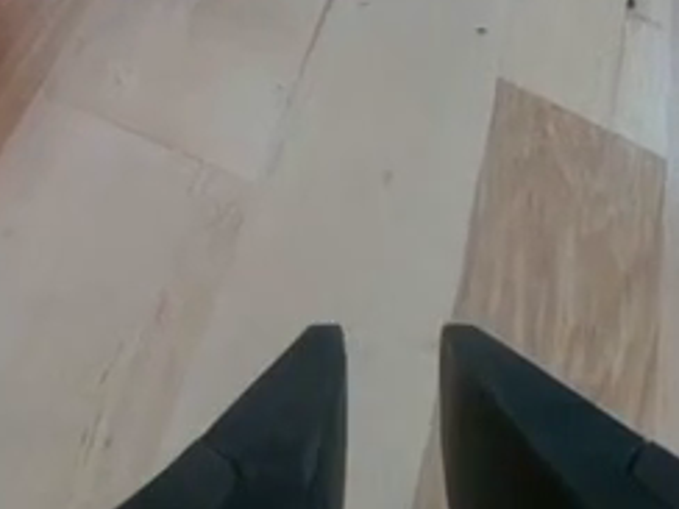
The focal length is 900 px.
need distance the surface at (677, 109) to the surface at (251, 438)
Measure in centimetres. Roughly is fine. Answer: 19 centimetres
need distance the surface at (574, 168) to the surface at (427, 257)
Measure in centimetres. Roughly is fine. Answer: 5 centimetres
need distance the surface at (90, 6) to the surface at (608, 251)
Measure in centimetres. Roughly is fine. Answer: 12 centimetres
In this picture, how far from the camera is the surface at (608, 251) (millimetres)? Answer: 197 millimetres
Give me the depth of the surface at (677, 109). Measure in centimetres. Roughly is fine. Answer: 23 centimetres
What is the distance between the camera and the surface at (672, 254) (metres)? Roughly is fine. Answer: 0.20 metres
